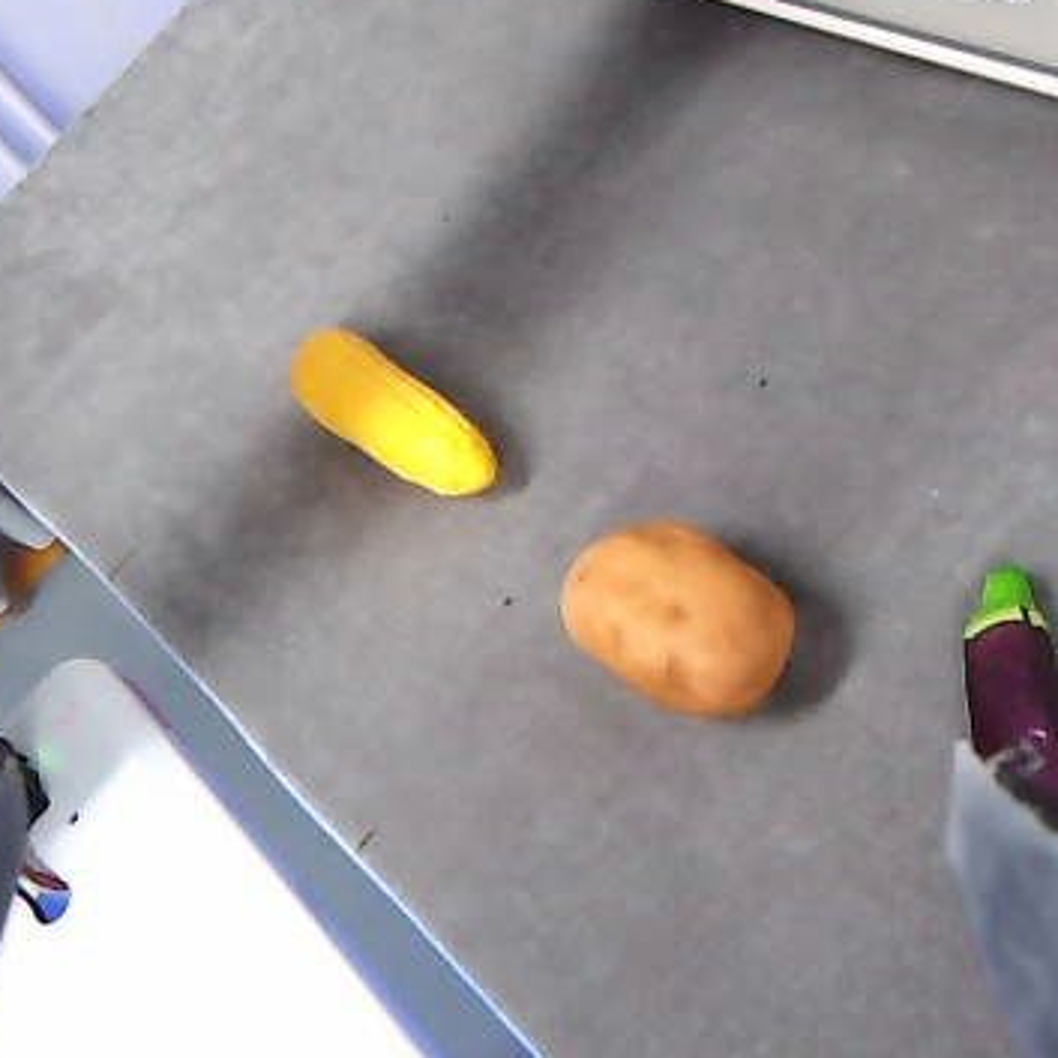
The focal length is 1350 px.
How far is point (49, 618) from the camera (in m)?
1.805
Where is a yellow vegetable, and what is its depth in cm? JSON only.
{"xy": [346, 382], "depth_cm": 61.7}
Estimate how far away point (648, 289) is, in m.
0.610
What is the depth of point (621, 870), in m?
0.489
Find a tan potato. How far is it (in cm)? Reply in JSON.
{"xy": [666, 606], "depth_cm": 46.7}
